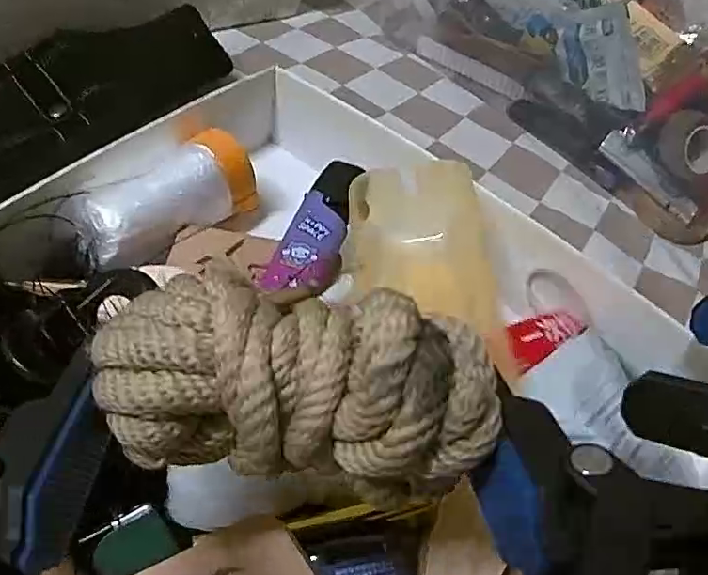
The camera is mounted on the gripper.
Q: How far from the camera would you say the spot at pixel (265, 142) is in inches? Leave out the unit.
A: 12.7
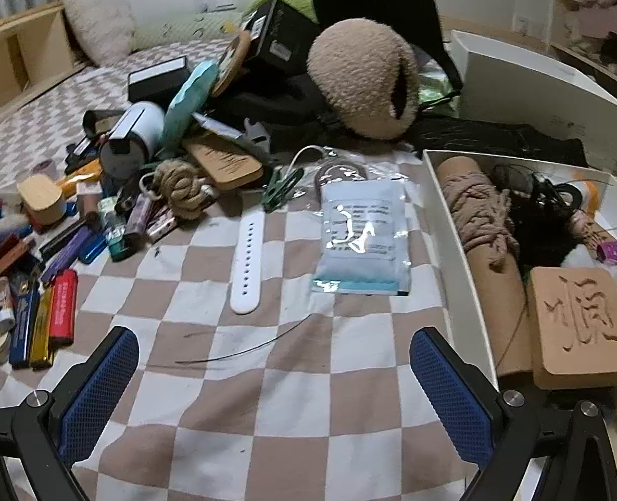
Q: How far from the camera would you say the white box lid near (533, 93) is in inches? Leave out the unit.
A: 13.0
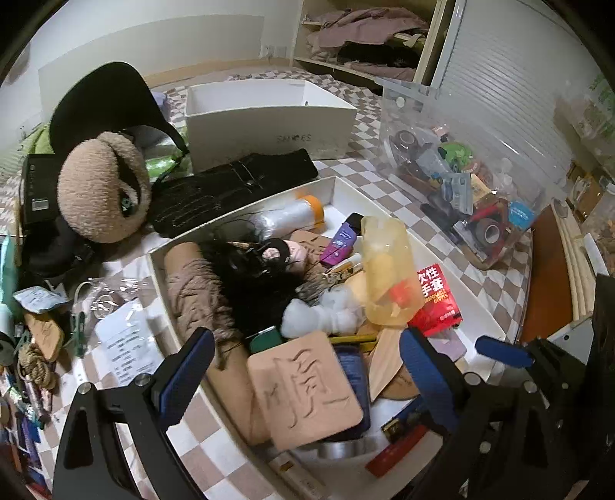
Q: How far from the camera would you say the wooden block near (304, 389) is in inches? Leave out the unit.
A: 5.7
